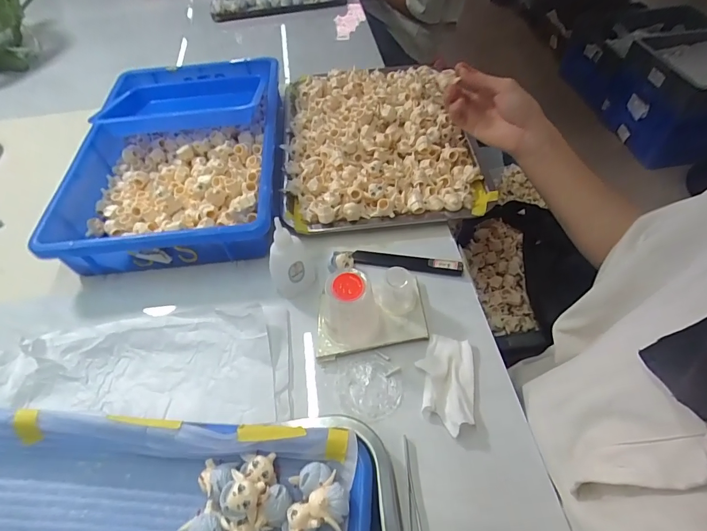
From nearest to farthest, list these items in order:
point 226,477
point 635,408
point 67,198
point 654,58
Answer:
point 635,408
point 226,477
point 67,198
point 654,58

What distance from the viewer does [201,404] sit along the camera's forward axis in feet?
1.149

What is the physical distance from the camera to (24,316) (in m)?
0.426

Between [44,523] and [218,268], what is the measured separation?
254mm

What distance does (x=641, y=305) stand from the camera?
0.315 m

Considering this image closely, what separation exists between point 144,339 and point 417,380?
264mm

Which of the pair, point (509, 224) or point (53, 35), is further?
point (53, 35)

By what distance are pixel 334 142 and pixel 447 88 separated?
0.509ft

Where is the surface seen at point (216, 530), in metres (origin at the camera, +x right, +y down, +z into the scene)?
(-0.091, 0.177, 0.265)

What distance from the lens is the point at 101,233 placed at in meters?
0.471

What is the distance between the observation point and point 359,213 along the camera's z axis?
450 millimetres

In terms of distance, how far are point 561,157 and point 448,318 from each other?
0.219 meters

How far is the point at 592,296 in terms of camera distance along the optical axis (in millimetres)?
370

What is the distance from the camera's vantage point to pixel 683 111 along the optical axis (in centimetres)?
144.2

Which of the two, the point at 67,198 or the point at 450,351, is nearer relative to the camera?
the point at 450,351

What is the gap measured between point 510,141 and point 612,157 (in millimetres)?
1634

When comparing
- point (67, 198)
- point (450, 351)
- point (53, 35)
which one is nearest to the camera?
point (450, 351)

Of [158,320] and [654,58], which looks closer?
[158,320]

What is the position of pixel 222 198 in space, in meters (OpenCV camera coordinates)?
(-0.148, -0.076, 0.450)

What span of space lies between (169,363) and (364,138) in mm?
347

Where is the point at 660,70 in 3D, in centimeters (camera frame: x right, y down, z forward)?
(127.4, -80.8, 164.7)

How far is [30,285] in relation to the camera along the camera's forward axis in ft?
1.479

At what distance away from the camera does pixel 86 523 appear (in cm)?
27.9
